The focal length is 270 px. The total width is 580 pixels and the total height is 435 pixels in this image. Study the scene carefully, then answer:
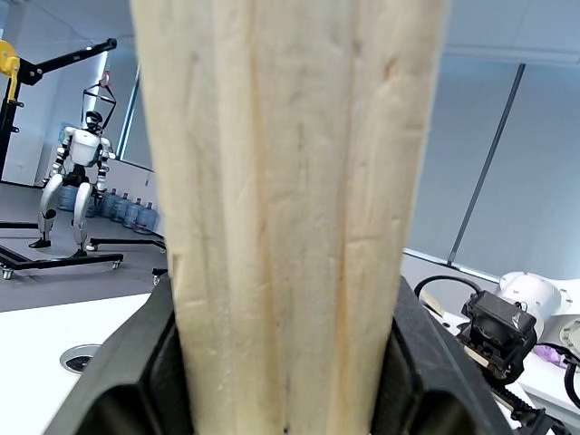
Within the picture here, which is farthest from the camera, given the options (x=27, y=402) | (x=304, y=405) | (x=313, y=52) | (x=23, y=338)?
(x=23, y=338)

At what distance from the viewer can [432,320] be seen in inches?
2.39

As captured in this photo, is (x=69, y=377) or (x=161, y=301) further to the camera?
(x=69, y=377)

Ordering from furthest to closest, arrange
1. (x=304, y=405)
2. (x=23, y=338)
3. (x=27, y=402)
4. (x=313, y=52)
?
1. (x=23, y=338)
2. (x=27, y=402)
3. (x=304, y=405)
4. (x=313, y=52)

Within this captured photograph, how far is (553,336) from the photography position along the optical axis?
0.27 metres

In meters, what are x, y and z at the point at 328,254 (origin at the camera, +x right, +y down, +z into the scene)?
(0.008, 0.003, 0.055)

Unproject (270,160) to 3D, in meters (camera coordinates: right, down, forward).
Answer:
(-0.003, -0.013, 0.048)

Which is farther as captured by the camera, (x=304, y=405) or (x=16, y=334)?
(x=16, y=334)

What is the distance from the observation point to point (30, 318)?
327 mm

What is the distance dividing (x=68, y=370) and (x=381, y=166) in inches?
14.03

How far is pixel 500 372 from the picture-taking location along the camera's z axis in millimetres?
234

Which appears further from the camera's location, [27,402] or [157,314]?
[27,402]

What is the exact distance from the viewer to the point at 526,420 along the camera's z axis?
0.708ft

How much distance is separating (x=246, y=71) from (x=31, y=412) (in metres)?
0.31

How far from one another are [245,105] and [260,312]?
38 mm

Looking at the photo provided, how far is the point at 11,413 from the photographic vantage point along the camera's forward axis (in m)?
0.21

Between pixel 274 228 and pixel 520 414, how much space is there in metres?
0.30

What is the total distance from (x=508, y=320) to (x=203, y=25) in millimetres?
290

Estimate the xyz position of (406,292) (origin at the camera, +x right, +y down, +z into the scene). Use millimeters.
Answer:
(28, 13, 67)

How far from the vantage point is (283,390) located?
0.205 ft

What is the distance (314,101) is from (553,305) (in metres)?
0.36

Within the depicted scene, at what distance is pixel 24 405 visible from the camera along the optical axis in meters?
0.22

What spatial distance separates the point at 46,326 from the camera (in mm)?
323
